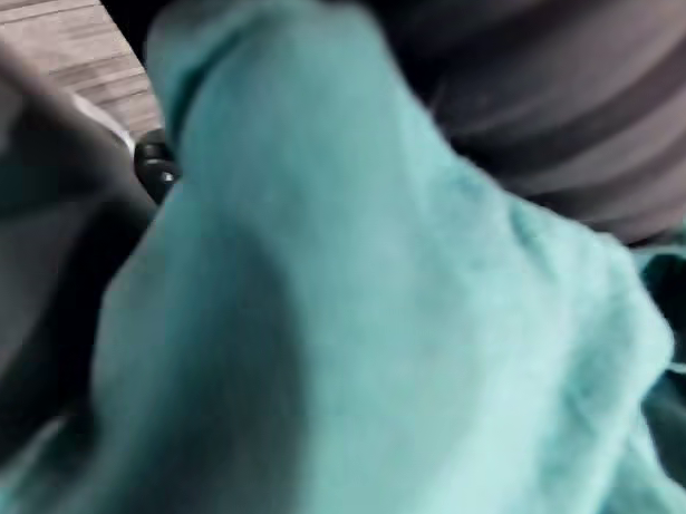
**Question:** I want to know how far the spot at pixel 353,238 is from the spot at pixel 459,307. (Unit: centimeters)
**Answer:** 2.5

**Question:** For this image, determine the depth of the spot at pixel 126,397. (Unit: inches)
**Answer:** 2.7

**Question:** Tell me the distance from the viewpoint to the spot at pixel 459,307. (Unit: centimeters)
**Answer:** 6.6

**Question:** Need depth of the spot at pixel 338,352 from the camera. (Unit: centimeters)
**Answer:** 6.4

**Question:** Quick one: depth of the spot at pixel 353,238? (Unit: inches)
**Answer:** 2.7

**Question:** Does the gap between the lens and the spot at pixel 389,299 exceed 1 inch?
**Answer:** Yes.

